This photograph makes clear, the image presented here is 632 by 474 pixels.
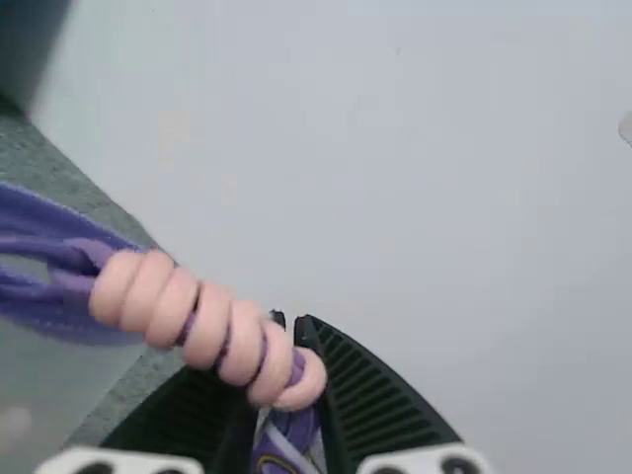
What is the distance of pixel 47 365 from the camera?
12.02 inches

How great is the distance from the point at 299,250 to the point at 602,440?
29.6 cm

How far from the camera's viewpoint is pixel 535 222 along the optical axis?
342 mm

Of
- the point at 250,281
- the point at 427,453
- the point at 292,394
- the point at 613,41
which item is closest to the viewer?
the point at 427,453

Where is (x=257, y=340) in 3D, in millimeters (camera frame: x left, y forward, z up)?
(14, 91, -21)

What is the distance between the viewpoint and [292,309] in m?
0.43

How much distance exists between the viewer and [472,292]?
36.8cm

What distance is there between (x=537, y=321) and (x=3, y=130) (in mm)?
538

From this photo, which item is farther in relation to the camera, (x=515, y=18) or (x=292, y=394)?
(x=515, y=18)

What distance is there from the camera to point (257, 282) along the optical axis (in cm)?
43.6

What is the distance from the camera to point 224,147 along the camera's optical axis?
420 mm

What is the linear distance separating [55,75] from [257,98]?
0.792ft

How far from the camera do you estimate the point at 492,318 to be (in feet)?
1.21

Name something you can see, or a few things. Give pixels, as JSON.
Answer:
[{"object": "purple strap", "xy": [50, 267]}]

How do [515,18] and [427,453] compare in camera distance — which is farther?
[515,18]

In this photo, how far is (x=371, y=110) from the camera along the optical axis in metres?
0.37

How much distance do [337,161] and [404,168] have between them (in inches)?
2.31

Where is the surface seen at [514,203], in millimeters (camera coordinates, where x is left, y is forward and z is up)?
(-146, 344, 26)
